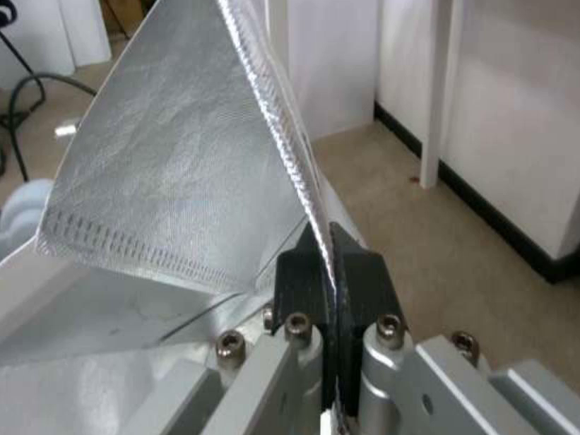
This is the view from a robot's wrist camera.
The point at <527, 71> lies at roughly 82.5 centimeters from the camera.
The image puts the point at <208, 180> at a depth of 17.0 centimeters.
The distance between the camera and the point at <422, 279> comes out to 92.1 centimeters.
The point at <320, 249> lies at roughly 11.7 centimeters from the camera.
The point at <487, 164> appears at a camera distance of 99.8 centimeters.
